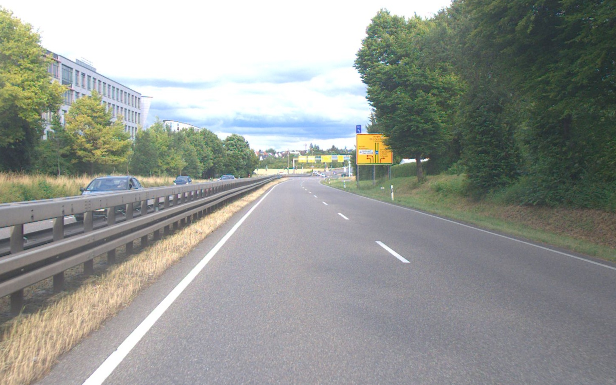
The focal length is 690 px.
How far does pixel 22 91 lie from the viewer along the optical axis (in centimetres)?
4748

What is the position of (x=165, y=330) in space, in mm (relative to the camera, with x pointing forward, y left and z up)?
(6716, 1395, -1290)

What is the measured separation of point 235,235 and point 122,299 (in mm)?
9158

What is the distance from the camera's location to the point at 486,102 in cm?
3648

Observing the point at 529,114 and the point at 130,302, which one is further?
the point at 529,114

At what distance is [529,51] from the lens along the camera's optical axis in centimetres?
2440

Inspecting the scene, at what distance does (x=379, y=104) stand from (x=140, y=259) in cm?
4446

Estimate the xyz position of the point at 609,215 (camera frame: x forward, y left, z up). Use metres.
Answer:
(22.17, -9.67, -0.69)

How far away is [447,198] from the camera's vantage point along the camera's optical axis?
42.2 meters

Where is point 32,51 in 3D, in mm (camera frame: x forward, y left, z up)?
(49095, 19987, 9709)

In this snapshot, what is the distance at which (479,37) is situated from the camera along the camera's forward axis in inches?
1021

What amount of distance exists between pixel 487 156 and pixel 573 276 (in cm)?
2417

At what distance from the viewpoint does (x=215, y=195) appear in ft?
85.3

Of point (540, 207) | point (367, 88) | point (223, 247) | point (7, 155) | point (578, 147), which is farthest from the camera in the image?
point (7, 155)

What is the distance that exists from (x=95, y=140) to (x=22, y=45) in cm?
3085

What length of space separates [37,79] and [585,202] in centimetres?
3971

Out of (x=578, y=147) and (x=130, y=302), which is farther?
(x=578, y=147)

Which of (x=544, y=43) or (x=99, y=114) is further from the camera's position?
(x=99, y=114)

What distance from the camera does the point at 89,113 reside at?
255 ft

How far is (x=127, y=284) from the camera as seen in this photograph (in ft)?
29.5

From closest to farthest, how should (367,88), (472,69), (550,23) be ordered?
1. (550,23)
2. (472,69)
3. (367,88)

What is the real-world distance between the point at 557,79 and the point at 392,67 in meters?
28.7

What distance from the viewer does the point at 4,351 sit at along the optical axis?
5711mm
